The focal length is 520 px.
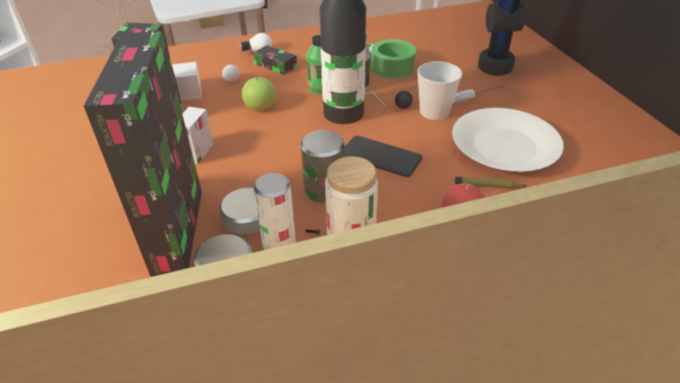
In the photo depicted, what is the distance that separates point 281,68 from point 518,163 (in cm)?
59.8

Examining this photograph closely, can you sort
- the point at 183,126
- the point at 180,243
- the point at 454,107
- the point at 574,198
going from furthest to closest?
the point at 454,107 → the point at 183,126 → the point at 180,243 → the point at 574,198

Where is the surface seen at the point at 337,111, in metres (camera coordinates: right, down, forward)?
(-0.005, -0.166, 1.081)

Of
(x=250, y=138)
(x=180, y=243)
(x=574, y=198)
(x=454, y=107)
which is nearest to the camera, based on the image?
(x=574, y=198)

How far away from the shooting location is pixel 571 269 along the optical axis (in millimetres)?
673

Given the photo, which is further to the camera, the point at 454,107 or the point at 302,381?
the point at 454,107

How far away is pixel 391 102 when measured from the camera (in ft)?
3.808

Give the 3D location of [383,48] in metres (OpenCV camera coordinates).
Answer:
(0.107, -0.350, 1.281)

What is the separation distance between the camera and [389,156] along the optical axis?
100.3 cm

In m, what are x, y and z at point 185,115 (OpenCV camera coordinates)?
(-0.290, -0.143, 0.983)

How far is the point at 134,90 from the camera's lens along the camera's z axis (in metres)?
0.619

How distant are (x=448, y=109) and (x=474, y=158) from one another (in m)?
0.167

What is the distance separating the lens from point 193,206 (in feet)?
2.842

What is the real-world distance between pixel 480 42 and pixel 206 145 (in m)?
0.782

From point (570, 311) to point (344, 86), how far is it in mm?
576

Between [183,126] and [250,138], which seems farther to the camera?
[250,138]

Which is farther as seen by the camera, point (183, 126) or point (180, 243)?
point (183, 126)

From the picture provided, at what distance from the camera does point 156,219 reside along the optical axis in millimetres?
721

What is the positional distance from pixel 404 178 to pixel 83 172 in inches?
23.81

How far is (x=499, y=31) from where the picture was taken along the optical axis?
1187mm

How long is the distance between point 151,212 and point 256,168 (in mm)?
307

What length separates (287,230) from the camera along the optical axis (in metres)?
0.791

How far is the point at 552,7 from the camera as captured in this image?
133.4cm
